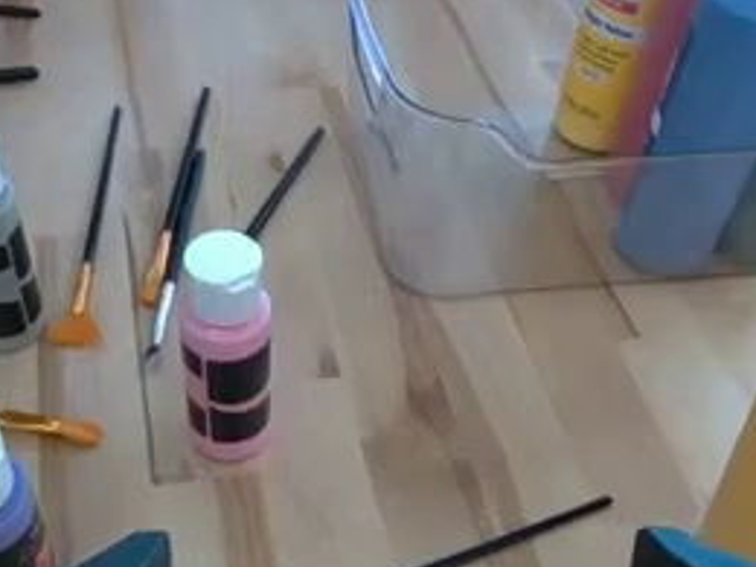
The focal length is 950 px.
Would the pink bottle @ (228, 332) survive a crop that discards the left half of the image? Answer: no
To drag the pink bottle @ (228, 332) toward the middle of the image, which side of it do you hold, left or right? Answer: right
